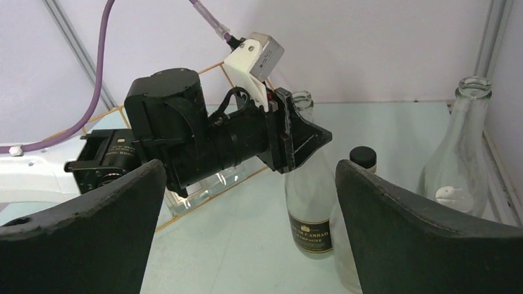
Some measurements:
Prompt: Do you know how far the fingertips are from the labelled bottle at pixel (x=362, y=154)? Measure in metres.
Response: 0.225 m.

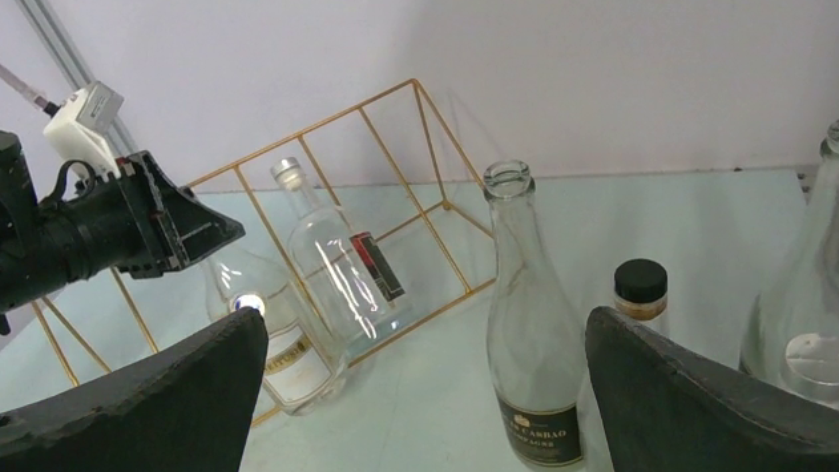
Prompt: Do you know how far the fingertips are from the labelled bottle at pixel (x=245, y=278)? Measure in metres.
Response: 0.439 m.

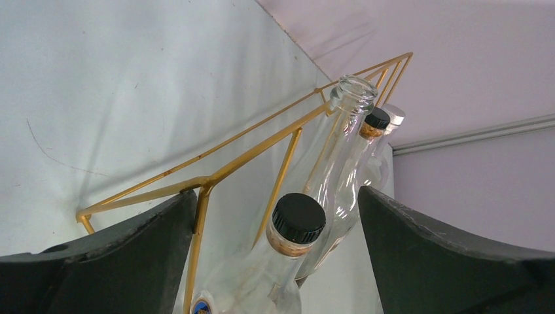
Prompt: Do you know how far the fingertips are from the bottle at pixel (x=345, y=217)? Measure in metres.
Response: 0.217 m.

